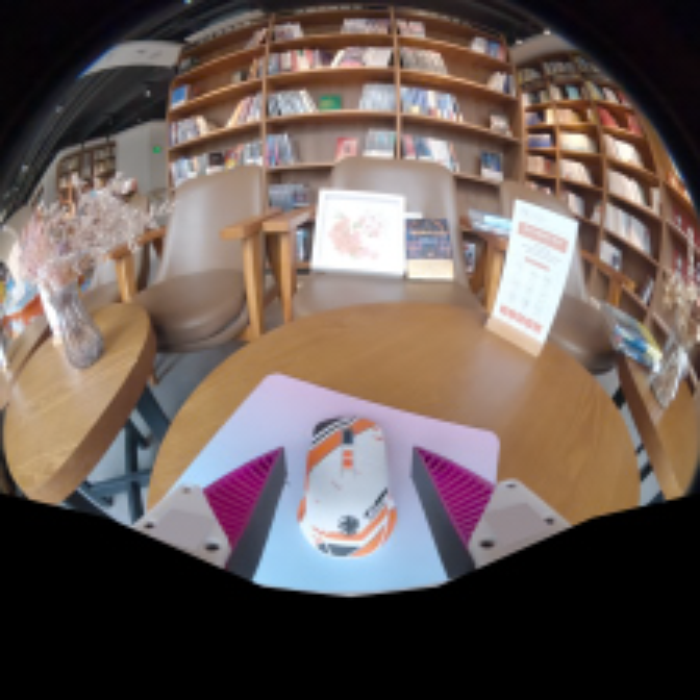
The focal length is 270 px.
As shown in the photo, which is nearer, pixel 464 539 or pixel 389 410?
pixel 464 539

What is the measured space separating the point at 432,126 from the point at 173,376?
2.168 metres

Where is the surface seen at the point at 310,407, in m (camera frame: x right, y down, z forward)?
(-0.040, 0.060, 0.274)

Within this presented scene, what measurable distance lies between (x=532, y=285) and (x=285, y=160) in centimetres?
175.7

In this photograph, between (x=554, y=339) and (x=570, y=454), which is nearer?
(x=570, y=454)

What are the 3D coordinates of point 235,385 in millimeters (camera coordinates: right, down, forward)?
(-132, 43, 295)

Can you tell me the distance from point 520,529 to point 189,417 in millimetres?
300

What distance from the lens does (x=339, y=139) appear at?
1494 mm

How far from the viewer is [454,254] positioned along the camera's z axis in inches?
32.19

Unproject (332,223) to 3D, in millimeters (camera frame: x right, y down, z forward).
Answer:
(-56, -404, 818)

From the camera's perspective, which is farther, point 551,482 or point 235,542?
point 551,482

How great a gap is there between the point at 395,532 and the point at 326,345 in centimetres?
25.0

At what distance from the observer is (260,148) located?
139.5 cm

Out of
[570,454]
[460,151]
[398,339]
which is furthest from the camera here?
[460,151]

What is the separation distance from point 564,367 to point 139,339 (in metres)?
0.698

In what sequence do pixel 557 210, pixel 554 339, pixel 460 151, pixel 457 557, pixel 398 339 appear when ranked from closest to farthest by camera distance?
pixel 457 557
pixel 398 339
pixel 554 339
pixel 557 210
pixel 460 151

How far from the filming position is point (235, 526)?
7.7 centimetres

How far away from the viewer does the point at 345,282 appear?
0.767 metres

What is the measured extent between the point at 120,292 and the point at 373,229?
3.298ft

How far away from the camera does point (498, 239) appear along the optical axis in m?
0.563

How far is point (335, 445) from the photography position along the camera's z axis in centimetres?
19.9

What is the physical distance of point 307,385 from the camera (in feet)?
0.980

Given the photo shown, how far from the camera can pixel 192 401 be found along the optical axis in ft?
0.886
